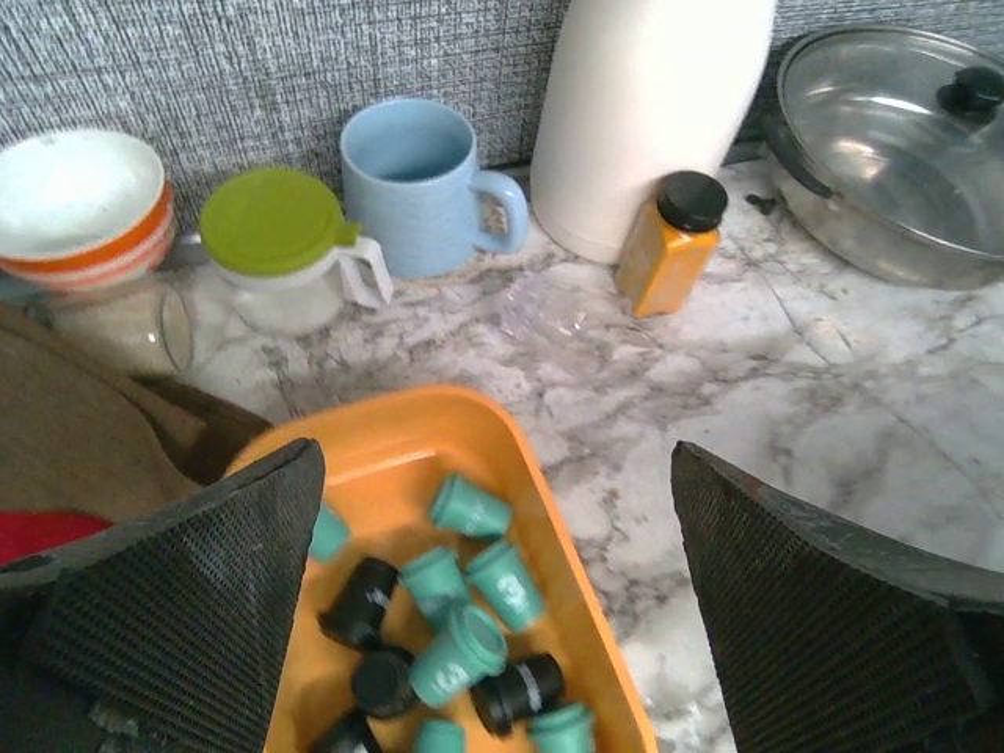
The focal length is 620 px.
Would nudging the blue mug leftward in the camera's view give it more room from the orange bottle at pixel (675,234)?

yes

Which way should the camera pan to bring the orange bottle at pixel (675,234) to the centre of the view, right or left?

right

